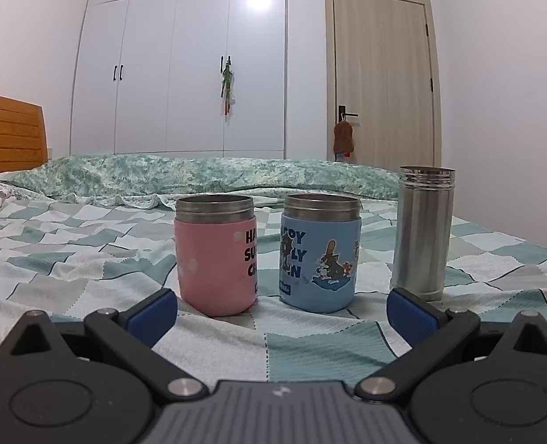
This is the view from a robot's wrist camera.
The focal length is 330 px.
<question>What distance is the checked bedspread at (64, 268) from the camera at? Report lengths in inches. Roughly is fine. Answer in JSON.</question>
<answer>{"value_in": 15}</answer>
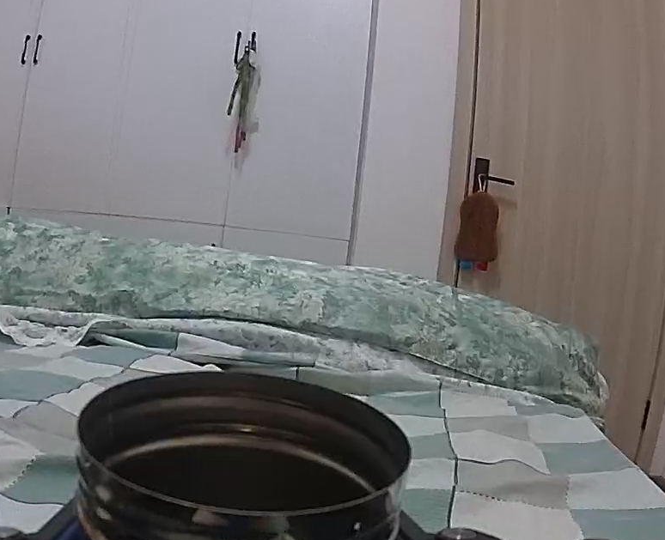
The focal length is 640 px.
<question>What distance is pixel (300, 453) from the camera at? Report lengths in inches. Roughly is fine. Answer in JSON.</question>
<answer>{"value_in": 5}</answer>
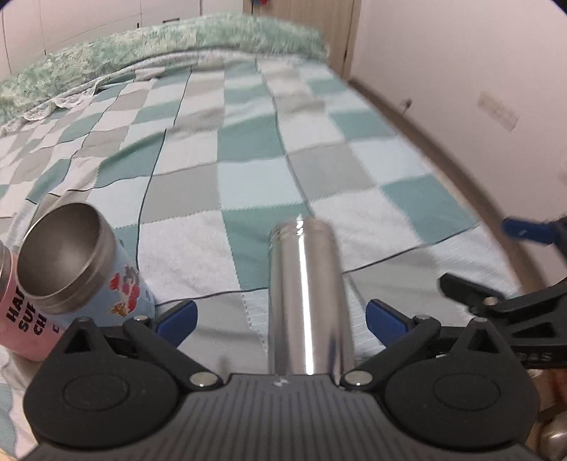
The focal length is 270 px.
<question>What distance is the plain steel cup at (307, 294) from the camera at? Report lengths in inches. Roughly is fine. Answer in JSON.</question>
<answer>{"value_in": 7}</answer>
